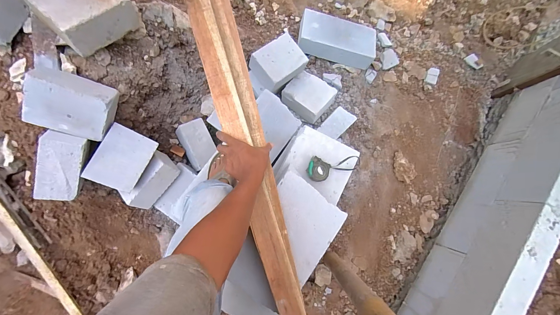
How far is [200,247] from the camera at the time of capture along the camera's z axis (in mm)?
316

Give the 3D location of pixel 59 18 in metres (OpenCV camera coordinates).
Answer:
(-0.555, -0.350, 0.608)

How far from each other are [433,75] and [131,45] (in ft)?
4.658

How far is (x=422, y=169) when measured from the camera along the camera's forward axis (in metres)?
1.257

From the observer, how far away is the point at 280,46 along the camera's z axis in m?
0.998

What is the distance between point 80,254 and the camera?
1070mm

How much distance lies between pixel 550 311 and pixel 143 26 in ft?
6.252

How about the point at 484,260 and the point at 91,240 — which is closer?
the point at 484,260

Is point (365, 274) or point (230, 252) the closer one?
point (230, 252)

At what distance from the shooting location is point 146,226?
1041 mm

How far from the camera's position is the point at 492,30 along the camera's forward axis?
1.389m

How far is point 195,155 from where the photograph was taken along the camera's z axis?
0.984 metres

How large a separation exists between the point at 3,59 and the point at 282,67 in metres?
0.940

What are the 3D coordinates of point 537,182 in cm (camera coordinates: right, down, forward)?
(94.8, 9.4, 89.0)

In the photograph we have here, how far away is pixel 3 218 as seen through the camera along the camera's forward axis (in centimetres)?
94.4

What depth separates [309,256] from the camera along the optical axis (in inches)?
24.24

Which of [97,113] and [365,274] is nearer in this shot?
[97,113]

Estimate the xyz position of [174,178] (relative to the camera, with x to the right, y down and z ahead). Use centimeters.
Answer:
(-41.7, 8.2, 95.5)

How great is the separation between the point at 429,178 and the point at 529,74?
26.16 inches

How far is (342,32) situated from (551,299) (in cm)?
148.2

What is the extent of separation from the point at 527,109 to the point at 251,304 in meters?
1.427

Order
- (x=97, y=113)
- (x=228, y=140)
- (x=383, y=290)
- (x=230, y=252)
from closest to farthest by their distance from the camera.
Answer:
(x=230, y=252), (x=228, y=140), (x=97, y=113), (x=383, y=290)

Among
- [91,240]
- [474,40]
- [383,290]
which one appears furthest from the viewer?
[474,40]
